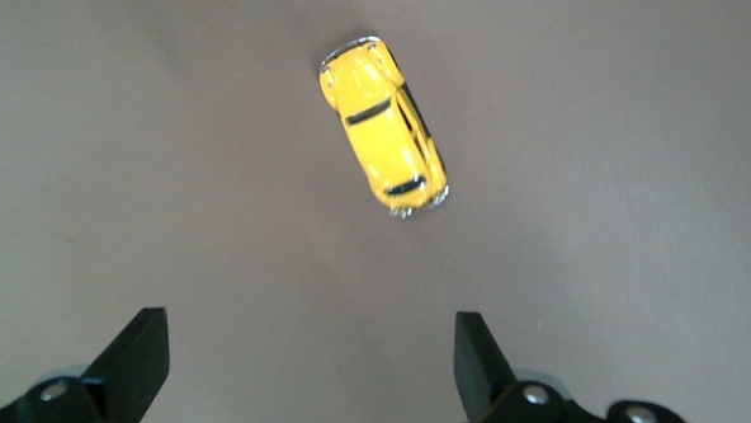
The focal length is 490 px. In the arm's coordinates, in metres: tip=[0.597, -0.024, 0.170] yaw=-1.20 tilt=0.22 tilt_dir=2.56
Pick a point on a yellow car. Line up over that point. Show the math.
Yellow car: at (363, 84)
Going straight down, the gripper lands at: (369, 186)
Gap right in the picture ≈ -0.004 m
Gap up in the picture ≈ 0.062 m
Picture right, in the arm's axes = (cos(yaw), sin(yaw)) = (cos(-1.20), sin(-1.20)) = (0.362, -0.932)
Picture up, in the arm's axes = (-sin(yaw), cos(yaw)) = (0.932, 0.362)
Move = gap right · picture right + gap up · picture up = -0.004 · (0.362, -0.932) + 0.062 · (0.932, 0.362) = (0.056, 0.026) m
Goal = tip + move = (0.597, -0.024) + (0.056, 0.026) = (0.653, 0.002) m
Length of the move = √(0.056² + 0.026²) = 0.062 m
Lined up already (within 0.02 m)? 0.062 ≥ 0.02, so no
